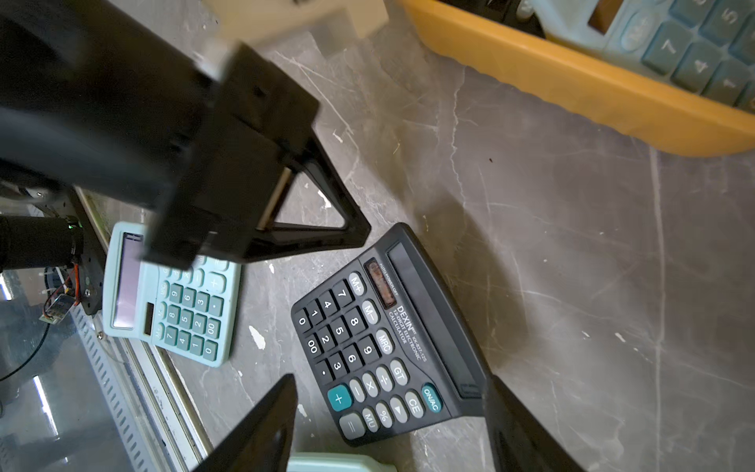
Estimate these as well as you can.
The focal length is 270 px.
Question: After rotating the picture a whole turn, is the black calculator at (396, 362) on the right or left of the pale blue calculator at (169, 307)?
Answer: right

Question: From the camera's view, which side of the black calculator at (396, 362) faces away from the pale blue calculator at (169, 307), left or right, so a sideways reach there won't hit the pale blue calculator at (169, 307)?
Answer: right

Question: Under the rule 'ignore the pale blue calculator at (169, 307) unless it is the nearer of it and the black calculator at (396, 362) to the lens', is the pale blue calculator at (169, 307) ignored?
Answer: yes

